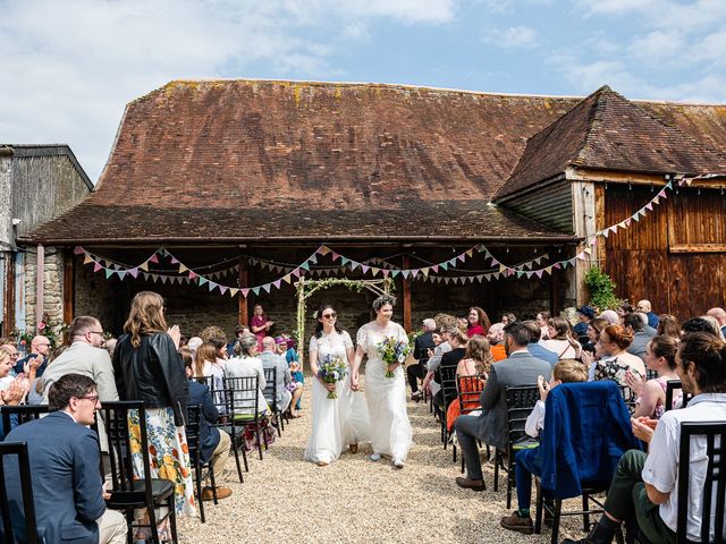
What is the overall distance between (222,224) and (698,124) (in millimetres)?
14687

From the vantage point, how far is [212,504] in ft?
16.3

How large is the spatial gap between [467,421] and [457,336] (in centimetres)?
167

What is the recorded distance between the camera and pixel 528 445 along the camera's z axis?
4574 millimetres

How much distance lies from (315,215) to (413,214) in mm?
2238

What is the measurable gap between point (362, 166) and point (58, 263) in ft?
25.3

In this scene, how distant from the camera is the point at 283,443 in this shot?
23.1ft

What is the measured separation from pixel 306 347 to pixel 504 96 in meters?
10.6

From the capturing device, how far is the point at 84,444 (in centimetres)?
280

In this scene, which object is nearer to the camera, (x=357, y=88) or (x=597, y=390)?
(x=597, y=390)

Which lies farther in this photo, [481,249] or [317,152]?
[317,152]

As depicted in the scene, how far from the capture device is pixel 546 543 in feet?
13.0

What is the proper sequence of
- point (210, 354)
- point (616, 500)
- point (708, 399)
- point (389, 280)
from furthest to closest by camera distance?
point (389, 280), point (210, 354), point (616, 500), point (708, 399)

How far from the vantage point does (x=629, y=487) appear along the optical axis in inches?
125

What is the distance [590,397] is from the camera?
12.1ft

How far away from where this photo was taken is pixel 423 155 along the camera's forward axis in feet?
55.1

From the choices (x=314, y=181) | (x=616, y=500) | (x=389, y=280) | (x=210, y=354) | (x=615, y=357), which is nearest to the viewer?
(x=616, y=500)

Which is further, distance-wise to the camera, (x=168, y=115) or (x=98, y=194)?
(x=168, y=115)

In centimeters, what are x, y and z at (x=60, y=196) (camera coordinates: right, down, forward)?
(-689, -172, 1395)

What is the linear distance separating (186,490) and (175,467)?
0.18 meters

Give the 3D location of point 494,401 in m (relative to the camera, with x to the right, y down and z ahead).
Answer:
(1.02, 1.01, 4.75)

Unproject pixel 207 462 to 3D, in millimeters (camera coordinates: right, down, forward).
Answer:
(-1254, 1536, 4918)

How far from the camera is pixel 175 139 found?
1655 cm
